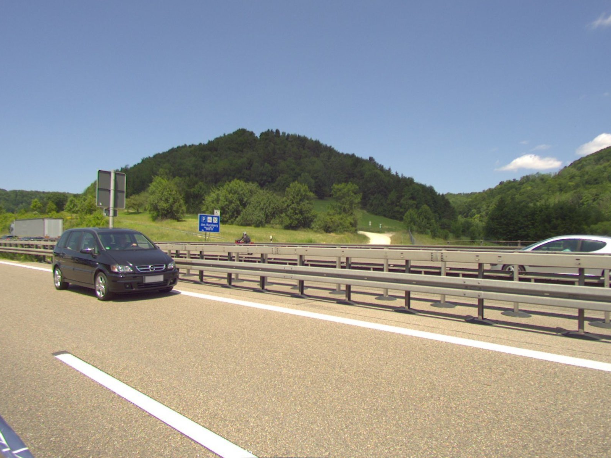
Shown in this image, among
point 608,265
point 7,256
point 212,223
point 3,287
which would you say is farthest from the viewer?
point 212,223

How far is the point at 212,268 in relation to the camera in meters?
10.5

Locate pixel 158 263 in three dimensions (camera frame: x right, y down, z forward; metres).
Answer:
(-3.65, 0.84, 9.31)

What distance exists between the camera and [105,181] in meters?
16.8

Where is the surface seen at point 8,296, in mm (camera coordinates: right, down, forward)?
(-7231, 1605, 9030)

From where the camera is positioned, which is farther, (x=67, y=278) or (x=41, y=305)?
(x=67, y=278)

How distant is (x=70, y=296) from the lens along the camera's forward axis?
8994 millimetres

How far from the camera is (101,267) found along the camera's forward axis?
8.38 metres

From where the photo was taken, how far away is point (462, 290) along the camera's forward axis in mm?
6363

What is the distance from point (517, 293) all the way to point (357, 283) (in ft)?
9.08

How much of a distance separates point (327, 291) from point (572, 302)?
586 cm

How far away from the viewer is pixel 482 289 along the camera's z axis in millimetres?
6170

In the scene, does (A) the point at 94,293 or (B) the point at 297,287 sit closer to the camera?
(A) the point at 94,293

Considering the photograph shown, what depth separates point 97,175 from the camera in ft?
54.0

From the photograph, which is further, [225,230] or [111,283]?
[225,230]

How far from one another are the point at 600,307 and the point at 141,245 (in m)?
9.68

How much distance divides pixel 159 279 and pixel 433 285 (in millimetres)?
6254

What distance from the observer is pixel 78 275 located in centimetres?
901

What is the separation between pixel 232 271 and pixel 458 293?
18.7 feet

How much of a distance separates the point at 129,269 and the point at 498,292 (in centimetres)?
758

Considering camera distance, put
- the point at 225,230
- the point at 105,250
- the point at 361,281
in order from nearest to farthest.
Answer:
the point at 361,281, the point at 105,250, the point at 225,230

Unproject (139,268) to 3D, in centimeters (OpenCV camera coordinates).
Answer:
(-391, 90, 885)

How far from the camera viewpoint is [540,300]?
5.62m
